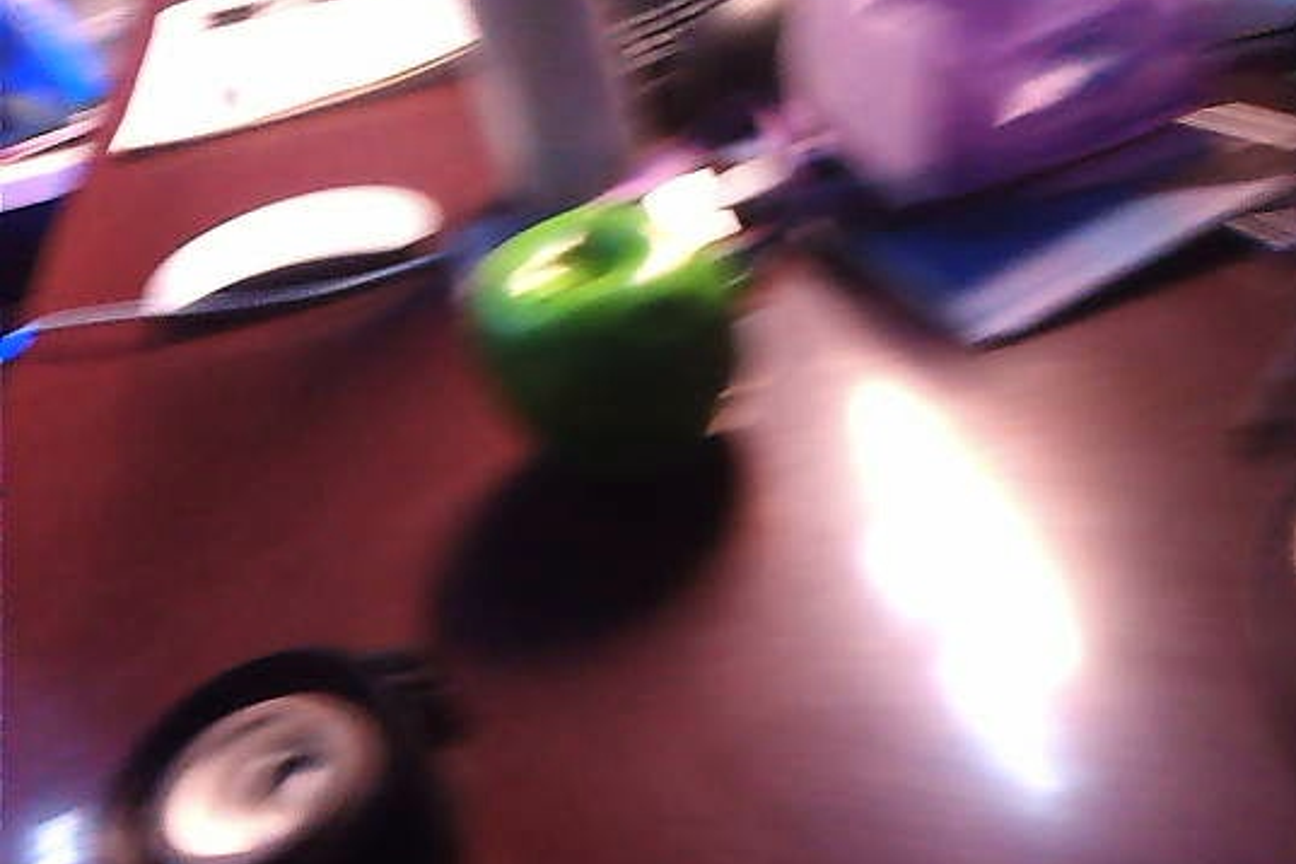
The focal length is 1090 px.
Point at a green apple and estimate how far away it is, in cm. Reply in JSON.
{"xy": [604, 339], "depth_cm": 28.7}
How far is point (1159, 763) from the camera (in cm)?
23.9
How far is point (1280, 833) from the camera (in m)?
0.223
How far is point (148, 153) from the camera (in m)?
0.604
